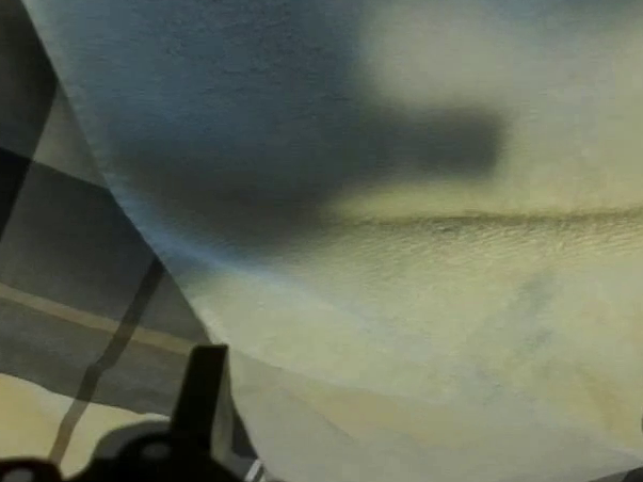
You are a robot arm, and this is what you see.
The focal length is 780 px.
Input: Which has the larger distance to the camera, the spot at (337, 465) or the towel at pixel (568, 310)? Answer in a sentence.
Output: Of the spot at (337, 465) and the towel at pixel (568, 310), the one farther from the camera is the spot at (337, 465).
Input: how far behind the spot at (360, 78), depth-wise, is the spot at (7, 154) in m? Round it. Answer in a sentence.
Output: The distance from the camera to the spot at (7, 154) minus the distance to the spot at (360, 78) comes out to 0.05 metres.
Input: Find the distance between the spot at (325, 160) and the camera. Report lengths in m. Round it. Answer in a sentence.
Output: Along the camera's viewing axis, the spot at (325, 160) is 0.34 metres out.
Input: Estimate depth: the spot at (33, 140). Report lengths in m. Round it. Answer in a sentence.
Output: In this image, the depth of the spot at (33, 140) is roughly 0.37 metres.
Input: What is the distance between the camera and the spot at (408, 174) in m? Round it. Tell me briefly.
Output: The depth of the spot at (408, 174) is 0.34 metres.
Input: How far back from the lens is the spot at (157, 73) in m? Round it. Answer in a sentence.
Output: Along the camera's viewing axis, the spot at (157, 73) is 0.32 metres out.
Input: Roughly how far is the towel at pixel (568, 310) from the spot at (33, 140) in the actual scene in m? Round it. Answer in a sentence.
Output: The 3D distance between the towel at pixel (568, 310) and the spot at (33, 140) comes to 0.26 metres.
